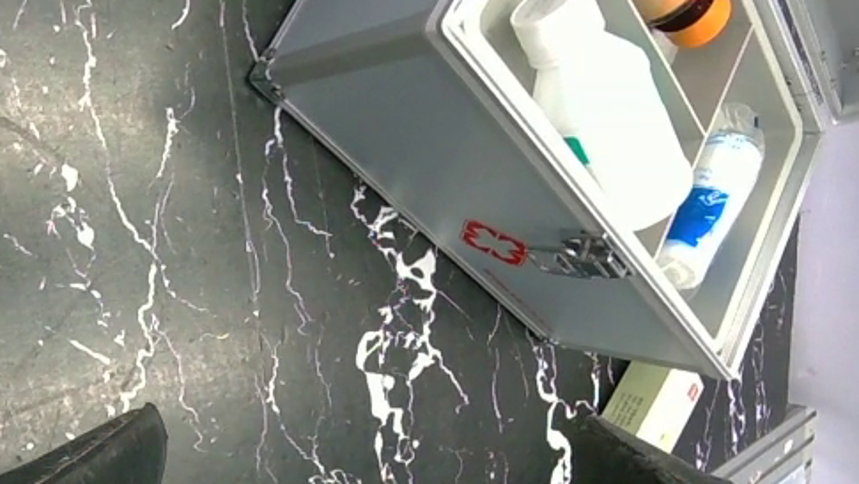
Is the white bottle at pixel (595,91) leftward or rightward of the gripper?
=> Right.
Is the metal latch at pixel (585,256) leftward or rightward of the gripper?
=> Right.
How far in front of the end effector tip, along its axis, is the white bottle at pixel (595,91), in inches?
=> 6.3in.
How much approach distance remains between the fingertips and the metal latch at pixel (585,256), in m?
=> 0.130m.
